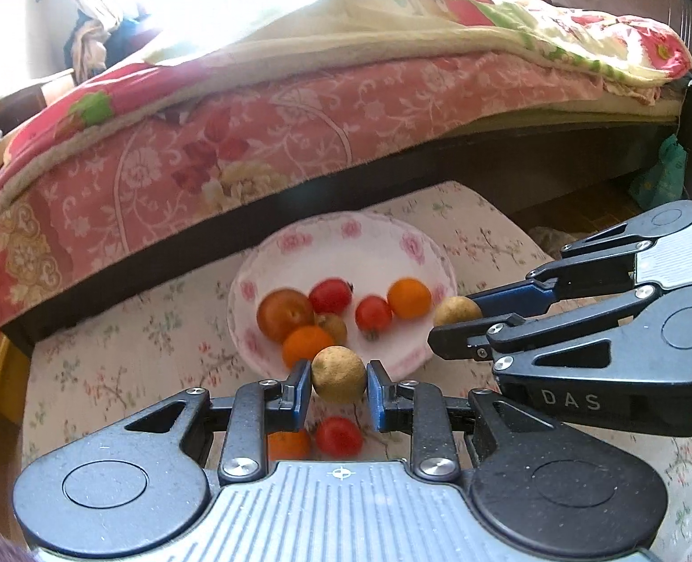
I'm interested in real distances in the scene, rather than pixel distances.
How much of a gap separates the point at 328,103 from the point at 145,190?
7.74 inches

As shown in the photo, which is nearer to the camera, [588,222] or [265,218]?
[265,218]

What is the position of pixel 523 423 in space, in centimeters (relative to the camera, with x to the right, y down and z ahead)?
(5.0, 3.9, 7.8)

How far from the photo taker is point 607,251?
0.113 meters

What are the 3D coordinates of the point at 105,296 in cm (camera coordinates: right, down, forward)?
(-26.6, 1.5, 30.0)

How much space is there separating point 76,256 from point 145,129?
0.489 feet

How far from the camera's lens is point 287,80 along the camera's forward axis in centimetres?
28.1

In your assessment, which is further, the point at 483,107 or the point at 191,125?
the point at 483,107

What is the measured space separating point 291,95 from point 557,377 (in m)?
0.308

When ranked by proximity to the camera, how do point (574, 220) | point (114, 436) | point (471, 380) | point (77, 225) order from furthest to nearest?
point (574, 220), point (77, 225), point (471, 380), point (114, 436)

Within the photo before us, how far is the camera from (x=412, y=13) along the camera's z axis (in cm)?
39.6

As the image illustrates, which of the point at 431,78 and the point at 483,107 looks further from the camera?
the point at 483,107

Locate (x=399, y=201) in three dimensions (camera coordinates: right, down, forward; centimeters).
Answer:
(6.1, -9.0, 37.0)

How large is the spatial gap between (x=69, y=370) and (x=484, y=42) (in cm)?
61.3

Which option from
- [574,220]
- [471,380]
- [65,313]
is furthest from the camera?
[574,220]

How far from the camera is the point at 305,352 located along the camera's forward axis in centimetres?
21.1

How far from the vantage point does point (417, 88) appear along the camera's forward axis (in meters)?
0.312

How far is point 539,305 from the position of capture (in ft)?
0.457

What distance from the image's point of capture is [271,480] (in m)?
0.053

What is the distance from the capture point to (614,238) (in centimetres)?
12.1

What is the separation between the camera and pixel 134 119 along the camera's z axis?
23.9 cm

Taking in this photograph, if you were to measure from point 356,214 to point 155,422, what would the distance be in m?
0.266

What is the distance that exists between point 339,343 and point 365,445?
0.075 metres
